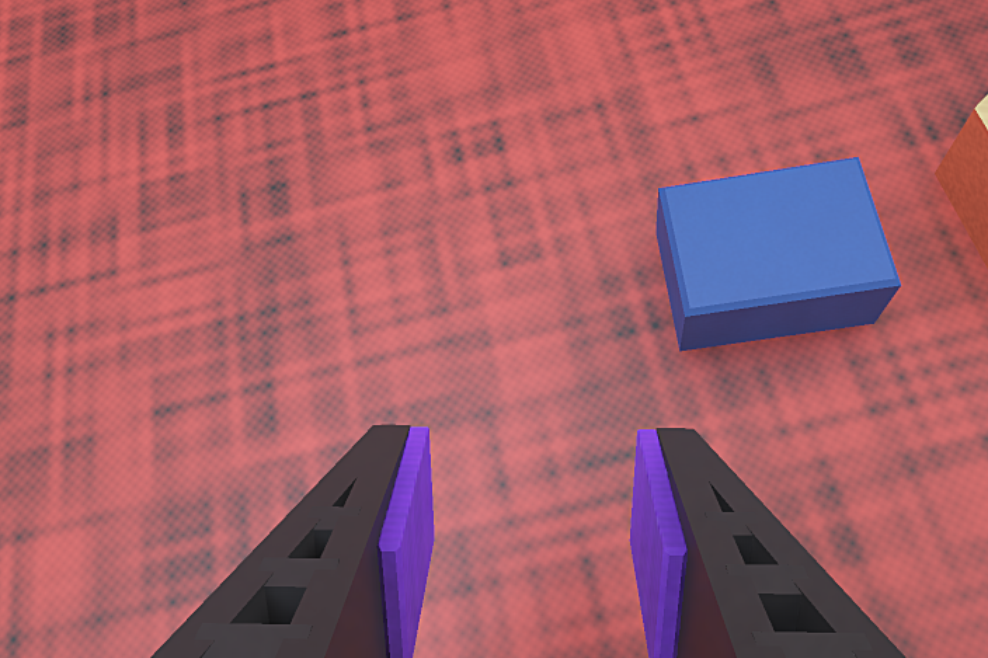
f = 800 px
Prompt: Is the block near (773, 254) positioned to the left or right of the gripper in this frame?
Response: right

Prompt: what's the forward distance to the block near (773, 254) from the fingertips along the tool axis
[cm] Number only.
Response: 4.7

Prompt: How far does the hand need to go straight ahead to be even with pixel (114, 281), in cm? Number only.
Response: 7.7

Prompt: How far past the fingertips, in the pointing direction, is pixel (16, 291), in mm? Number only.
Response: 77

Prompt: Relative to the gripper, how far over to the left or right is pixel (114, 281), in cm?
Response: left: 9.0

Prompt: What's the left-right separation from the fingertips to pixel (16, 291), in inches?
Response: left: 4.4

